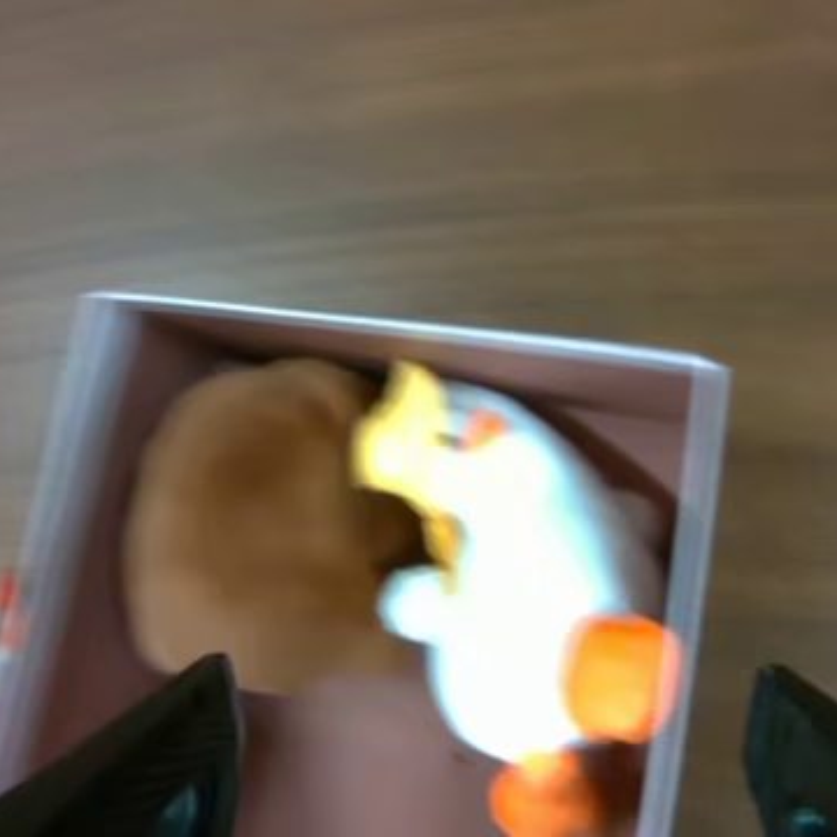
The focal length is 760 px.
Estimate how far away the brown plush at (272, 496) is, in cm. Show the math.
True size ≈ 10.2 cm
Endpoints: (272, 363), (272, 691)
Apparent size = 691 − 363 = 328 px
Distance from the camera = focal length × true size / apparent size = 760 × 10.2 / 328 = 23.6 cm
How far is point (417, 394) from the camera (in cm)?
24.3
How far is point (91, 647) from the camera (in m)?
0.243
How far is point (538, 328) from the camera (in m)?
0.296
